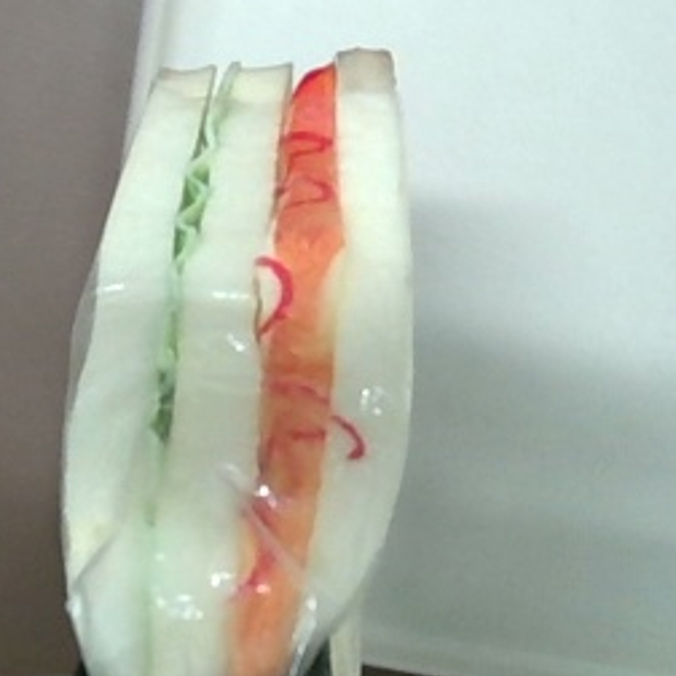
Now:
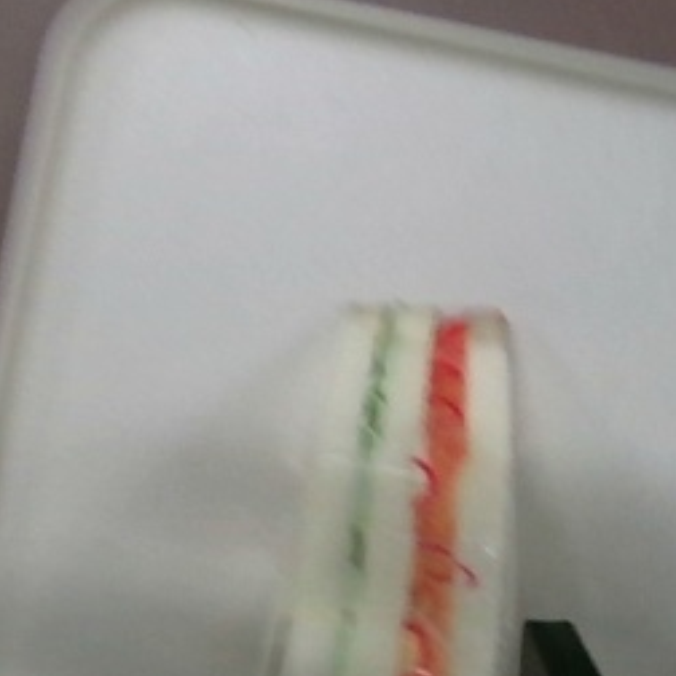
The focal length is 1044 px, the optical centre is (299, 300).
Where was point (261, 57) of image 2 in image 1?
out of view
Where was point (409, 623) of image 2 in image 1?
moved
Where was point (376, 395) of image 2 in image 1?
moved
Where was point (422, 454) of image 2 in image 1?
moved
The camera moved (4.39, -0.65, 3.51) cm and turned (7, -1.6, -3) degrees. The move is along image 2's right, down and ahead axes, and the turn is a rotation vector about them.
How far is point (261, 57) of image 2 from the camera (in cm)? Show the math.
Same point in image 1: out of view, so can't triangulate
Depth by eye ~ 30.7 cm
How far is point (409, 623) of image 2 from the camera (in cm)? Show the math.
Same point in image 1: it moved, so can't triangulate
Depth by eye ~ 24.1 cm
